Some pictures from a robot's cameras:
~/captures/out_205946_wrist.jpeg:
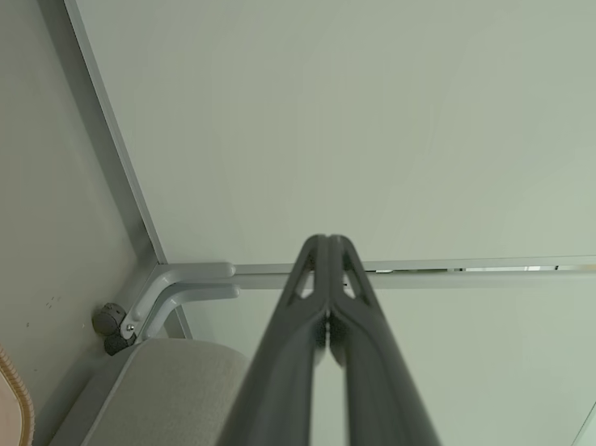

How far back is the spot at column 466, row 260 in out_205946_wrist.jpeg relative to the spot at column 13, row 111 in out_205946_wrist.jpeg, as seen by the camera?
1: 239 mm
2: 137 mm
1
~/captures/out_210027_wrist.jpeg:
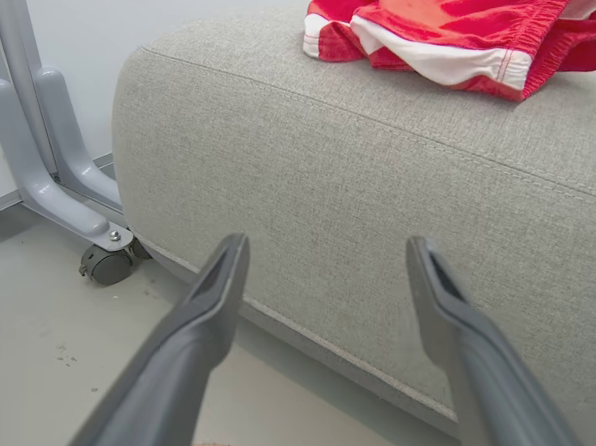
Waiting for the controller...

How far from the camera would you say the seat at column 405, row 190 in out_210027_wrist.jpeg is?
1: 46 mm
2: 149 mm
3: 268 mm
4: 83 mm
3
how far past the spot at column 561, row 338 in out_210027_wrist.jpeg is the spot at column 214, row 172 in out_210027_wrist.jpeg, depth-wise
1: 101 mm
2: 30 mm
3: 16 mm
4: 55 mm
1
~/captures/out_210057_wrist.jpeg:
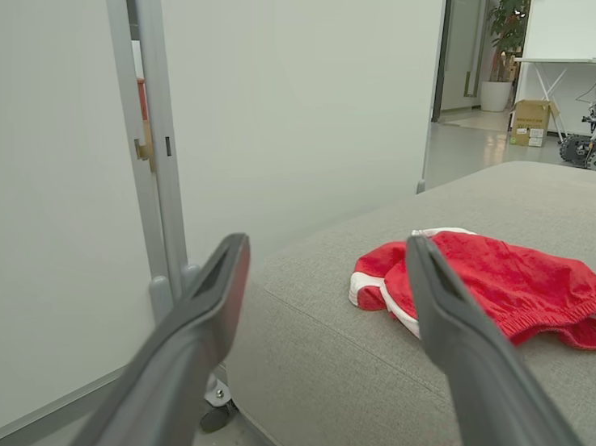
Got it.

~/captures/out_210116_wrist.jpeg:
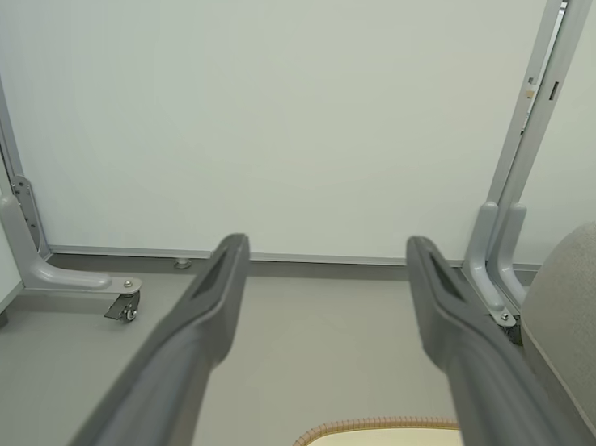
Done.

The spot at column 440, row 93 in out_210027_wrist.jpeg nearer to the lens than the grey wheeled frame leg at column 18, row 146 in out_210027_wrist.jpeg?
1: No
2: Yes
2
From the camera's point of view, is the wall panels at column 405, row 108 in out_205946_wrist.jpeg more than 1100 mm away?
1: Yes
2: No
2
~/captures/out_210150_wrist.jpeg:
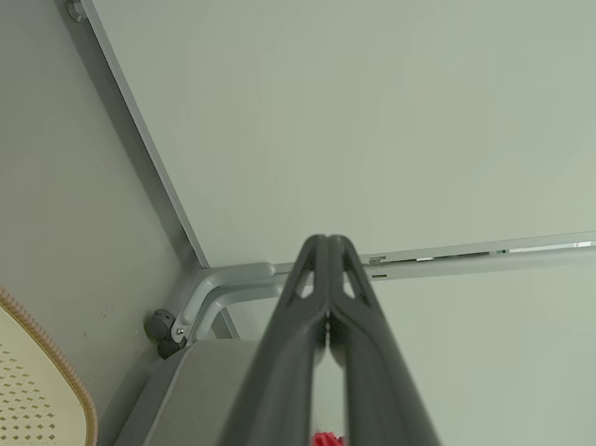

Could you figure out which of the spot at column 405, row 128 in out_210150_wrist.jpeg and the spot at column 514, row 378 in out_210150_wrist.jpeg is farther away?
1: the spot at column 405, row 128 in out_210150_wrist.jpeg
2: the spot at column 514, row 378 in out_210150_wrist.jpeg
2
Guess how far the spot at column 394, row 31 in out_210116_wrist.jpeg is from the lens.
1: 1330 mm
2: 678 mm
2
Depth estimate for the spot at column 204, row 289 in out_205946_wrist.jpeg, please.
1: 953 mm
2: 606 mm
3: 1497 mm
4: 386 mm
1
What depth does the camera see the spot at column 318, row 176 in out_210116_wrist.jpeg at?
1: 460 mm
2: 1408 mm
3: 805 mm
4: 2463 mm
3
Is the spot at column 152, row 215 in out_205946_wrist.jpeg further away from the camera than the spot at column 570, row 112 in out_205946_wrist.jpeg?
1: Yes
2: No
1
